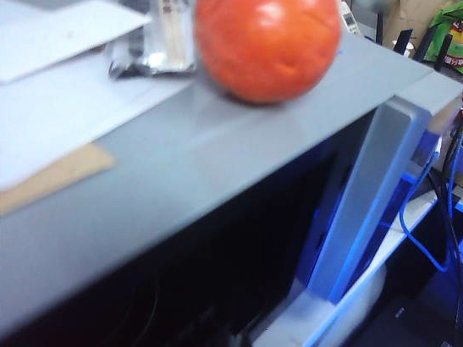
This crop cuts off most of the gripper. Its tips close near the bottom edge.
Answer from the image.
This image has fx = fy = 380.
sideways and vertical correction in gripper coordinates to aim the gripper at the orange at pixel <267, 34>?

0.006 m to the right; 0.055 m up

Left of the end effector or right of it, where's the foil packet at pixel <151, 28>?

left

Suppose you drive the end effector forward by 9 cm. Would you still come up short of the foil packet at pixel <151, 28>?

yes

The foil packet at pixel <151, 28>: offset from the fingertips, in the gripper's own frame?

0.071 m to the left; 0.047 m up; 0.203 m forward

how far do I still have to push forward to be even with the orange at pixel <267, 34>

~0.118 m

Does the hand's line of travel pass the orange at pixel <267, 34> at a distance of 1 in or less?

no

